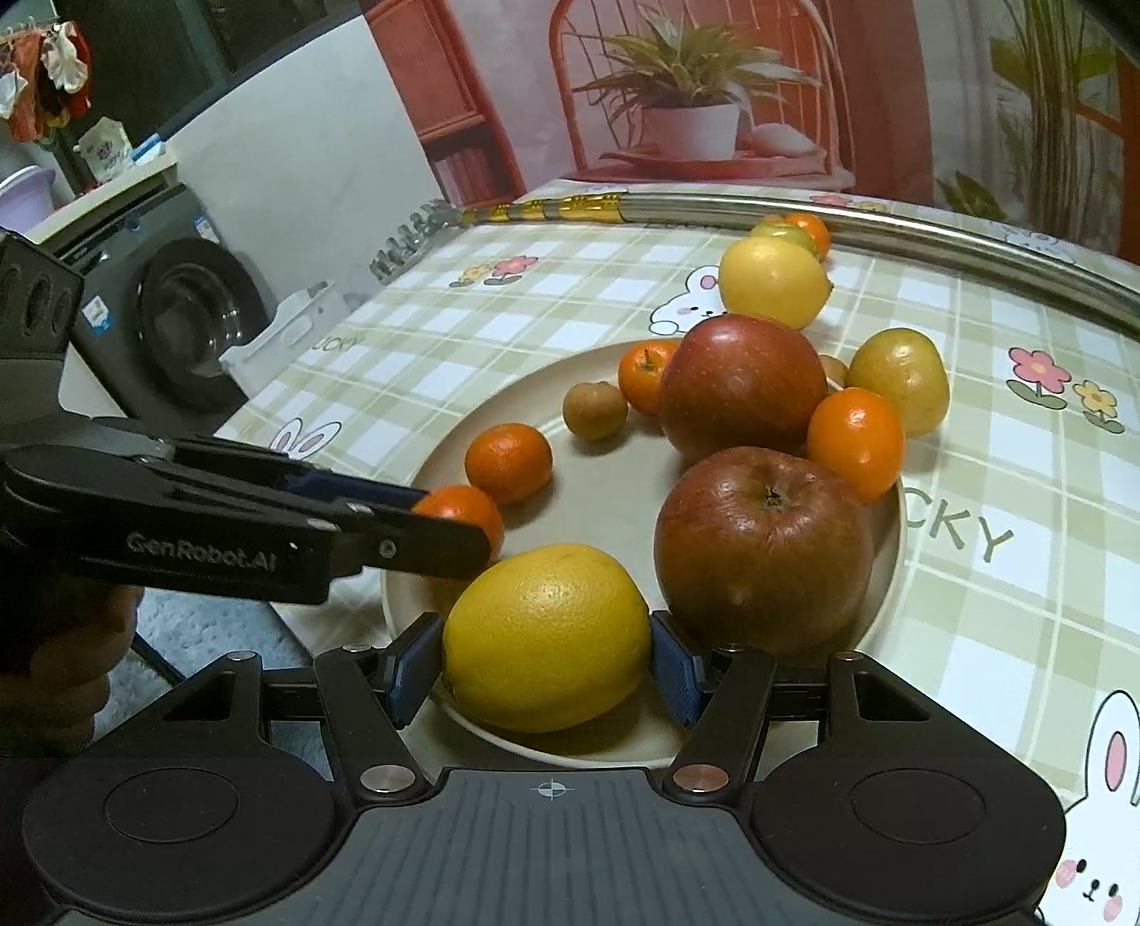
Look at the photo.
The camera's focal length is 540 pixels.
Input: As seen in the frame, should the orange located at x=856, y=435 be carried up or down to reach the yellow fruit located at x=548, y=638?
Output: down
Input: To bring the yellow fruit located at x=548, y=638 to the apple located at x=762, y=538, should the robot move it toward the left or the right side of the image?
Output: right
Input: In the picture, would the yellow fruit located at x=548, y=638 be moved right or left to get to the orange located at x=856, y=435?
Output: right
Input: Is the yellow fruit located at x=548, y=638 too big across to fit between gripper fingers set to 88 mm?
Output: no
